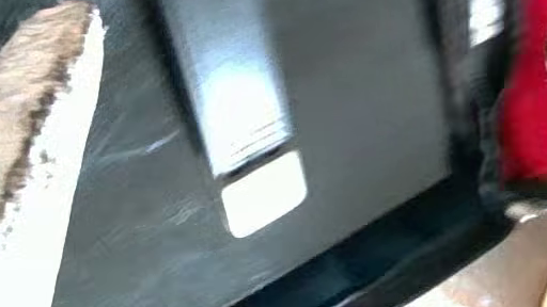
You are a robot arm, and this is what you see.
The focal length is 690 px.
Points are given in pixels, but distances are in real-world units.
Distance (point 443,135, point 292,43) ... 7.7 cm
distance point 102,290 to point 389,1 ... 13.1 cm
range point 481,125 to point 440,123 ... 1.7 cm
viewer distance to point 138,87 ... 19.6 cm
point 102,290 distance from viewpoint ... 23.1 cm
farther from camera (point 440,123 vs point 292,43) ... point 440,123
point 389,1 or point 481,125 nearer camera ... point 389,1
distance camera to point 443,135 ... 25.2 cm
